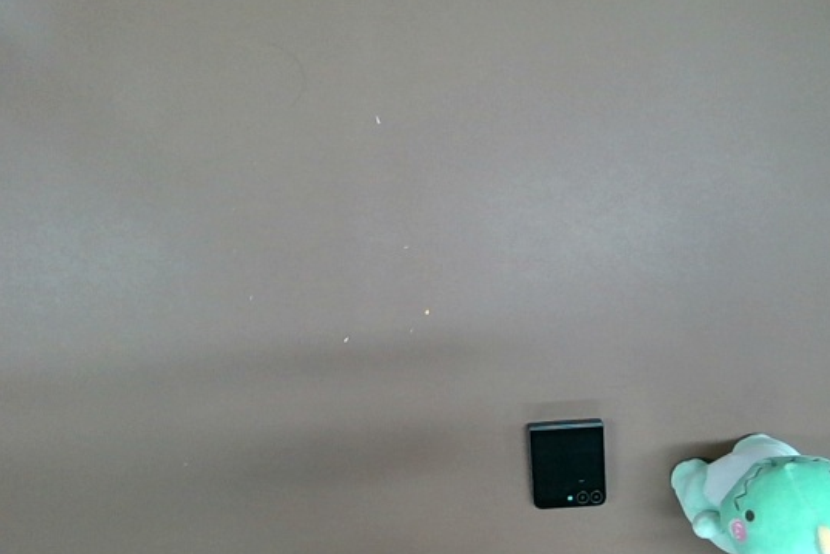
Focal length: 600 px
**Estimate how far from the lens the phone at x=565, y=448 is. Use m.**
Roughly 0.567 m from the viewpoint.

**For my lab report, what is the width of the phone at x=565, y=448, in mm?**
Somewhere near 69 mm.

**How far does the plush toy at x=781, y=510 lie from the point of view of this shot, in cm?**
41.0 cm or so.

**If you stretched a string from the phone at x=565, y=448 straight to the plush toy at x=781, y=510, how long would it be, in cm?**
About 20.6 cm.

